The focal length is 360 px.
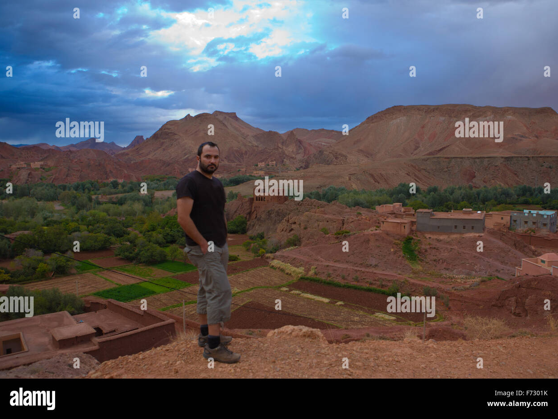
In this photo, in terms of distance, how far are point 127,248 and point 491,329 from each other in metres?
30.8

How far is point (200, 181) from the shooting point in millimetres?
4210

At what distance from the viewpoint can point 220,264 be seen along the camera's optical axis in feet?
14.2

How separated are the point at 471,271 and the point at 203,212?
2530 centimetres

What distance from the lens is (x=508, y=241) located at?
98.2 ft

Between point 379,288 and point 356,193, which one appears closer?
point 379,288

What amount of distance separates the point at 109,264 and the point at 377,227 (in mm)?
24371

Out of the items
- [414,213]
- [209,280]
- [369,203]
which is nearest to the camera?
[209,280]

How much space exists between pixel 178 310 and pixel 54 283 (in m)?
11.8

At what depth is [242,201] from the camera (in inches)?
1979

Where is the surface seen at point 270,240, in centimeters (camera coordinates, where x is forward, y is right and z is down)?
(3694, -87, 320)

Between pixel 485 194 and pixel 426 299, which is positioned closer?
pixel 426 299

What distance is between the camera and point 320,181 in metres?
79.2

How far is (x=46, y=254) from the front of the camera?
32.8 meters

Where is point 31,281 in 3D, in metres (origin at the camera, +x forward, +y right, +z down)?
(27.15, -18.68, 5.43)

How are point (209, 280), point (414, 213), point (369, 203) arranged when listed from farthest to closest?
point (369, 203) → point (414, 213) → point (209, 280)

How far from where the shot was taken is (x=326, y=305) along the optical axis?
71.7 ft

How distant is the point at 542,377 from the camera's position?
14.8ft

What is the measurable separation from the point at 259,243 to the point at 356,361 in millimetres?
32913

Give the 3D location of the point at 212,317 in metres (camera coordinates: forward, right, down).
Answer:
(4.30, -0.80, 1.29)

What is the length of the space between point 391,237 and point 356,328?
13.2m

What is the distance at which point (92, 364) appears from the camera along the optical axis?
771cm
